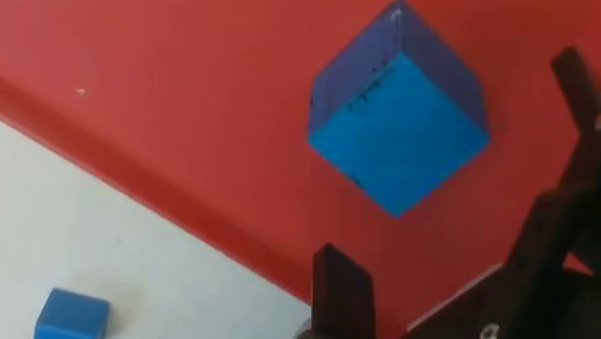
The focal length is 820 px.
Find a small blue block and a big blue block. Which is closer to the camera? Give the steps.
Small blue block: pixel (71, 324), depth ≈ 41.0 cm
Big blue block: pixel (398, 121), depth ≈ 29.8 cm
Compare the depths: 29.8 < 41.0
Closer: big blue block
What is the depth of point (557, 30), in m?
0.323
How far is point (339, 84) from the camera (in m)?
0.312
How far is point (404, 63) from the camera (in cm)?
28.0
